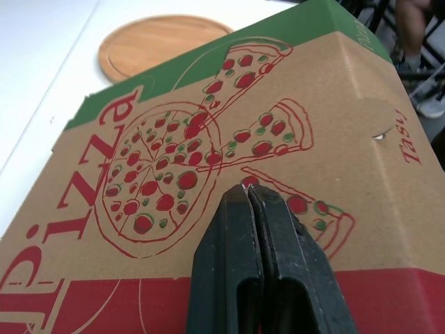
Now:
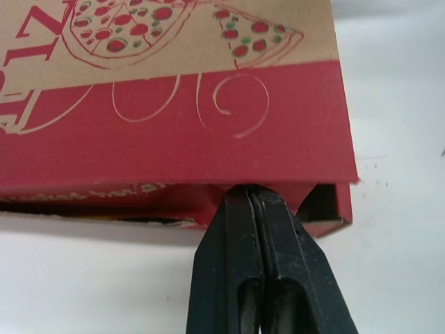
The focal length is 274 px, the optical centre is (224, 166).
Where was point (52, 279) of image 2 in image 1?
out of view
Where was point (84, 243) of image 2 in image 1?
out of view
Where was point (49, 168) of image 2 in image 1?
out of view
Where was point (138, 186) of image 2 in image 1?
out of view
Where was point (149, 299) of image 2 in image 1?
out of view
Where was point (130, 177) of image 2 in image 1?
out of view
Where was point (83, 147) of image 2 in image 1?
out of view
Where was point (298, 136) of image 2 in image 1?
out of view
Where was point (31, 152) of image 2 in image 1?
out of view
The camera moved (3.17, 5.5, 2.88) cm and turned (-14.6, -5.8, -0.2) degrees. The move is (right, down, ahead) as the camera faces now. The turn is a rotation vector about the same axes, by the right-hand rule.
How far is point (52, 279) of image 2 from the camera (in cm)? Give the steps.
Same point in image 1: out of view, so can't triangulate
Depth by eye ~ 15.3 cm
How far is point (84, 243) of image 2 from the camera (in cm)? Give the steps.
Same point in image 1: out of view, so can't triangulate
Depth by eye ~ 15.7 cm
